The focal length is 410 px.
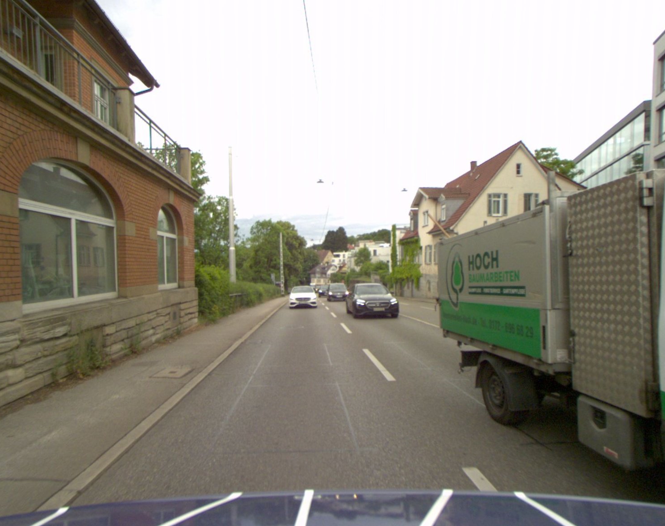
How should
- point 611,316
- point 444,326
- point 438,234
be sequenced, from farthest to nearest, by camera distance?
point 438,234 → point 444,326 → point 611,316

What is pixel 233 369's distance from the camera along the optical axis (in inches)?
309

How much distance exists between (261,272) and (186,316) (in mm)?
63369

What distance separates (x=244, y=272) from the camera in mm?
69801

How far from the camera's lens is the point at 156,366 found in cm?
778

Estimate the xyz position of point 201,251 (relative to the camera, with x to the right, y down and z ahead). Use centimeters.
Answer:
(-1948, -160, 5916)

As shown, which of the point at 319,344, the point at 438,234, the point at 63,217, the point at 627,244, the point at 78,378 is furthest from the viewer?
the point at 438,234

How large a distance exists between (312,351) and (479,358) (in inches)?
236

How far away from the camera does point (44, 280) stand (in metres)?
6.07

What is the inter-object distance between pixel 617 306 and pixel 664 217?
0.61m

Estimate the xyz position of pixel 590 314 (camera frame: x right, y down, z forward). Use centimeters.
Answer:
(189, 39, 313)

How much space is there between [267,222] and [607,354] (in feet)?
244

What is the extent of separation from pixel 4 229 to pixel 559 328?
20.4ft

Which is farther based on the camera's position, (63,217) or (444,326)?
(63,217)

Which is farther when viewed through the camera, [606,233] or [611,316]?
[606,233]

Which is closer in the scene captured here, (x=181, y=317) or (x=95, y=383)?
(x=95, y=383)

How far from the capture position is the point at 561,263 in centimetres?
325

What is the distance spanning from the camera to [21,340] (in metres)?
5.03

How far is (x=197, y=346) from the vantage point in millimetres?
10553

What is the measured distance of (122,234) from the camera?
27.1 feet

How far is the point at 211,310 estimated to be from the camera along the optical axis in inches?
616

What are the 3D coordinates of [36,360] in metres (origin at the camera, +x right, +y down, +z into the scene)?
(-4.07, 1.33, 5.31)

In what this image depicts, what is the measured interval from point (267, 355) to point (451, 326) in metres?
5.23
